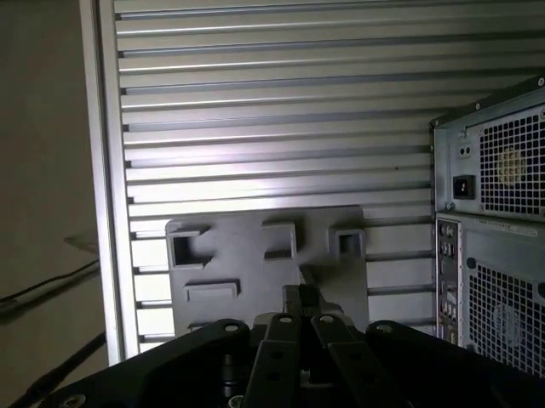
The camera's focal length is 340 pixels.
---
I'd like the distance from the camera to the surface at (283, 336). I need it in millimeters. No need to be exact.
106

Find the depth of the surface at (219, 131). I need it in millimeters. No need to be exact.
369

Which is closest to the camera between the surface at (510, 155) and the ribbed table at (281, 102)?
surface at (510, 155)

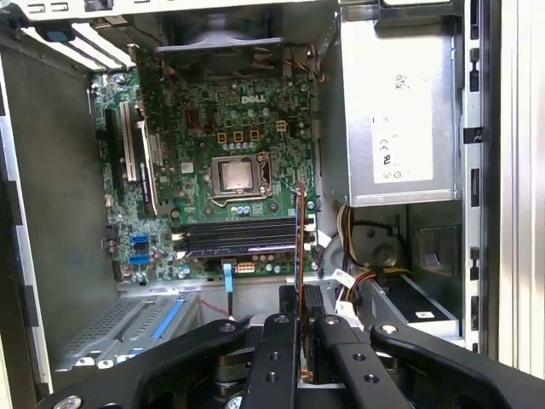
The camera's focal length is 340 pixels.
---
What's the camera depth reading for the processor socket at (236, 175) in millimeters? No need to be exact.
381

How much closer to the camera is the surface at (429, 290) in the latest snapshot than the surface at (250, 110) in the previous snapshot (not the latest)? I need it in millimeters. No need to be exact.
53

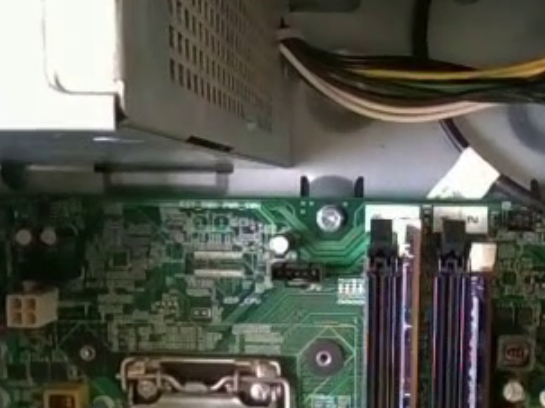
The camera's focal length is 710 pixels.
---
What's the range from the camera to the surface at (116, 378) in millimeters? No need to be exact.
227

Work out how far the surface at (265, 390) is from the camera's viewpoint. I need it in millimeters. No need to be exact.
219

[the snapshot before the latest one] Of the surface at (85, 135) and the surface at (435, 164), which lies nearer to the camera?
surface at (435, 164)

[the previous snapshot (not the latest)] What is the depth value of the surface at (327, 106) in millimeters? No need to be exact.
318

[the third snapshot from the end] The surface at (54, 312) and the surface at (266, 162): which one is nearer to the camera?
surface at (266, 162)

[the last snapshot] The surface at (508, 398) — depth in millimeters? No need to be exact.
199

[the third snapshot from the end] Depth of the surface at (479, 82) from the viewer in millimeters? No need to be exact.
365

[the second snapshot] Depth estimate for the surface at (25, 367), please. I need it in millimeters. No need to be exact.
246

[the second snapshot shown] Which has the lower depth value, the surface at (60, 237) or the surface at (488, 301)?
surface at (488, 301)

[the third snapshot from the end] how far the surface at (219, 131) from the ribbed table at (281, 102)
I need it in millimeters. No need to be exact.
75

